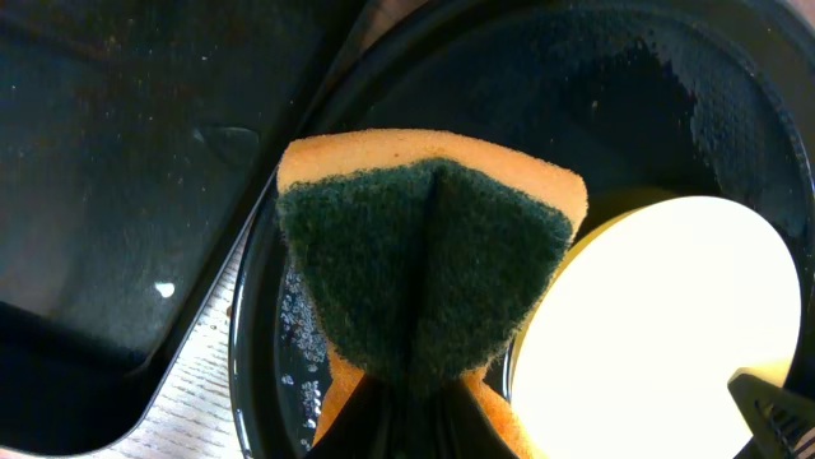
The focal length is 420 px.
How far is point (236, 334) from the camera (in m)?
0.170
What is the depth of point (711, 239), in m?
0.226
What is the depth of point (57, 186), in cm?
15.4
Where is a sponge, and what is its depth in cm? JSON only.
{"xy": [431, 218], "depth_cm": 7.3}
